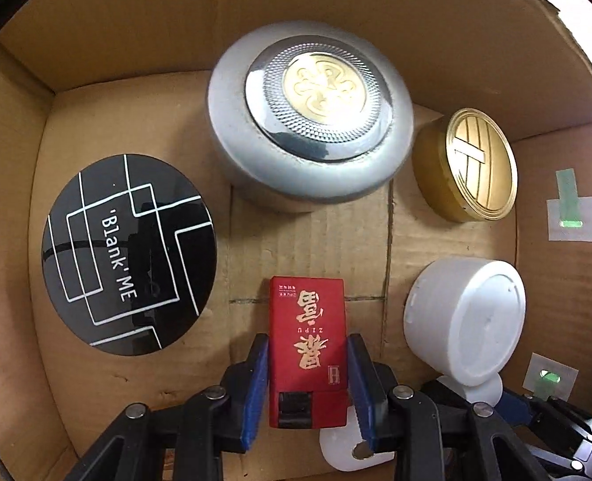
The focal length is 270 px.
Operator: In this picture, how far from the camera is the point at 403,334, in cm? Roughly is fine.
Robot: 14 cm
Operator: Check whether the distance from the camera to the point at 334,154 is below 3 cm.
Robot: No
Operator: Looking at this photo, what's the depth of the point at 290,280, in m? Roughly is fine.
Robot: 0.12 m
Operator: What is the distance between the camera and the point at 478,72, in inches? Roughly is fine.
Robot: 4 in
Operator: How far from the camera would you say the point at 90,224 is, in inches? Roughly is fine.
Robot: 3 in
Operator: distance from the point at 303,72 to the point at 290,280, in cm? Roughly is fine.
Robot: 8 cm
